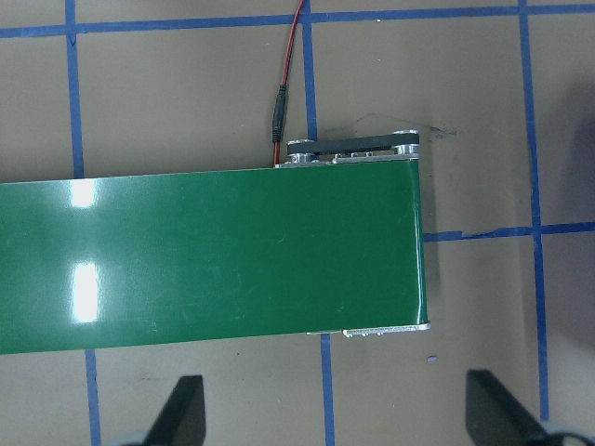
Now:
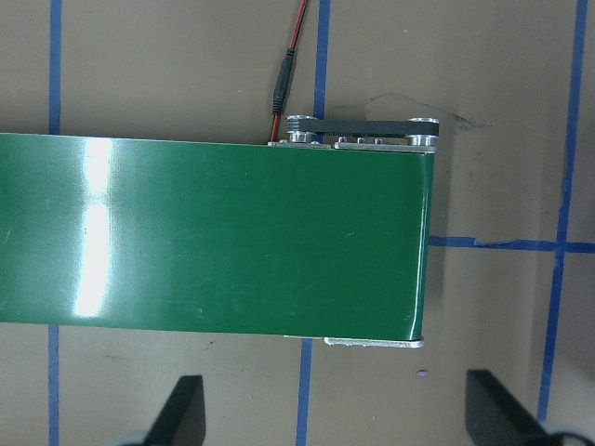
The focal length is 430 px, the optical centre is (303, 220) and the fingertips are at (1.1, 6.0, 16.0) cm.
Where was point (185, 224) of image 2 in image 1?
[196, 244]
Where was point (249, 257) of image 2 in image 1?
[262, 267]
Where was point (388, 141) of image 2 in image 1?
[377, 153]
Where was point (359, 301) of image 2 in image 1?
[369, 294]
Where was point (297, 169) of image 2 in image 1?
[301, 185]
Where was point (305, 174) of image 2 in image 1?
[308, 188]
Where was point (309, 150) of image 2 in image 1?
[308, 167]
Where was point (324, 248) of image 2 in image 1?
[331, 251]
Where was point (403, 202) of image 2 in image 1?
[396, 203]
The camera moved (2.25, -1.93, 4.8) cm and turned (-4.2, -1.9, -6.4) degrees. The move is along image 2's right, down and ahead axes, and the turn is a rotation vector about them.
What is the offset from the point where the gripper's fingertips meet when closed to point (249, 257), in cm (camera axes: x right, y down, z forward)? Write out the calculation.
In image 1: (262, 267)
Lens distortion: small
Without the rotation = (262, 267) rotated by (4.2, 1.9, 6.4) degrees = (273, 231)
Shift in y = 231 - 257 = -26 px
Pixels from centre = 231 - 220 = 11 px
Depth = (focal length * move down - pixels from centre * move ahead) / shift = (430 * (-1.93) - 11 * 4.8) / (-26) = (-829.9 - 52.8) / (-26) = -882.7 / (-26) = 34.0 cm
Right of the camera = (x - centre x) * depth / focal length = (249 - 303) * 34.0 / 430 = -4.3 cm
Down from the camera = (y - centre y) * depth / focal length = (257 - 220) * 34.0 / 430 = 2.9 cm
Offset = (right, down, depth) - fingertips = (-4.3, 2.9, 34.0) - (1.1, 6.0, 16.0) = (-5.4, -3.1, 18.0) cm
Between the fingers? no
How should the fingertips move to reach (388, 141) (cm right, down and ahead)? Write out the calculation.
In image 1: (377, 153)
Lens distortion: small
Without the rotation = (377, 153) rotated by (4.2, 1.9, 6.4) degrees = (402, 130)
Shift in x = 402 - 388 = 14 px
Pixels from centre = 402 - 303 = 99 px
Depth = (focal length * move right - pixels from centre * move ahead) / shift = (430 * 2.25 - 99 * 4.8) / 14 = (967.5 - 475.2) / 14 = 492.3 / 14 = 35.2 cm
Right of the camera = (x - centre x) * depth / focal length = (388 - 303) * 35.2 / 430 = 7.0 cm
Down from the camera = (y - centre y) * depth / focal length = (141 - 220) * 35.2 / 430 = -6.5 cm
Offset = (right, down, depth) - fingertips = (7.0, -6.5, 35.2) - (1.1, 6.0, 16.0) = (5.9, -12.5, 19.2) cm
Between the fingers? no
